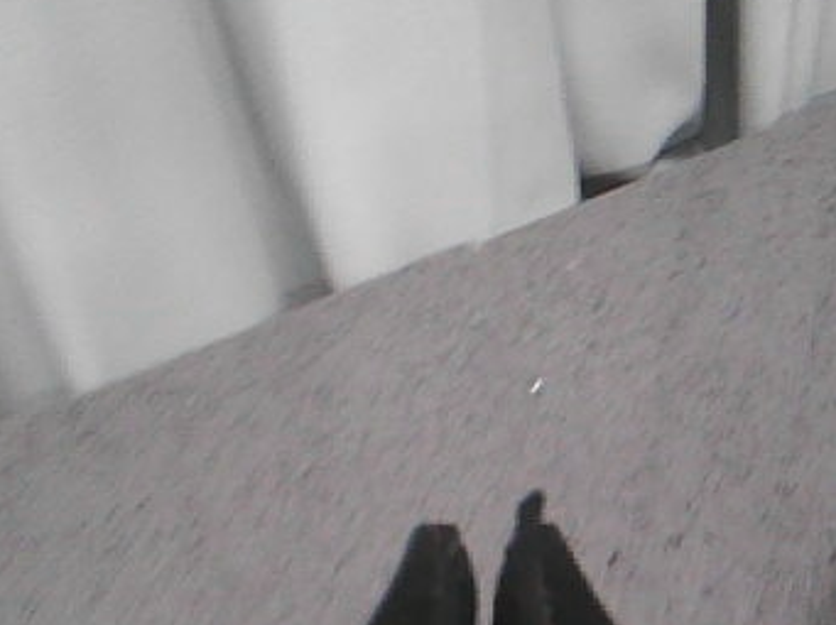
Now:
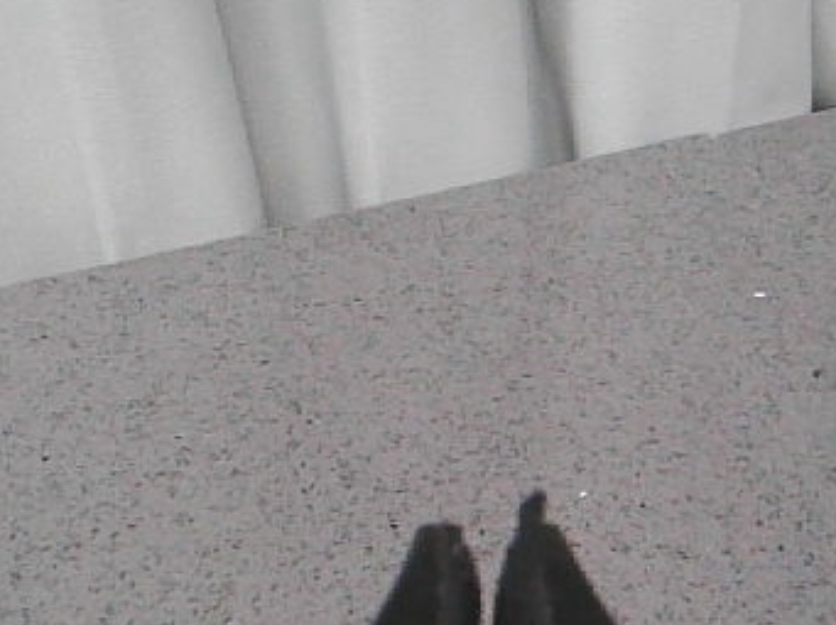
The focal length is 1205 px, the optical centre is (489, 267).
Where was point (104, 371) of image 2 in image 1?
out of view
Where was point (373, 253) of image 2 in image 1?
[97, 460]
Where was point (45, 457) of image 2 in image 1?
out of view
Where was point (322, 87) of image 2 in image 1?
[10, 267]
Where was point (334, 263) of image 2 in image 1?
[49, 481]
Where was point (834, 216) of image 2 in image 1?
[615, 340]
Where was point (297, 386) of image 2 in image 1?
out of view
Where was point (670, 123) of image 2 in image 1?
[430, 239]
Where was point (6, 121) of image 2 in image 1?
out of view
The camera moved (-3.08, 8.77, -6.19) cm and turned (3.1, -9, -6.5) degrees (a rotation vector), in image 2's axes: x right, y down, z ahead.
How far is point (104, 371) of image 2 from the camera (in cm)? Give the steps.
Match in image 1: out of view, so can't triangulate
Depth by eye: about 46.0 cm
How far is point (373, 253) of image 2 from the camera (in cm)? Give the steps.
Match in image 1: (97, 460)
Lens distortion: small
Without the rotation = (97, 460) rotated by (-3.1, 9, 6.5) degrees = (273, 485)
Shift in y = 485 - 253 = 232 px
Pixels from centre = 485 - 267 = 218 px
Depth = (focal length * move down - pixels from centre * move ahead) / shift = (1205 * 8.77 - 218 * (-6.19)) / 232 = (10567.85 - (-1349.42)) / 232 = 11917.27 / 232 = 51.4 cm
